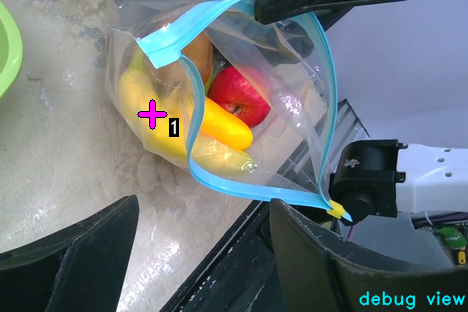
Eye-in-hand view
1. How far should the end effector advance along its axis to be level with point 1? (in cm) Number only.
10.4
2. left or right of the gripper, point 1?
left
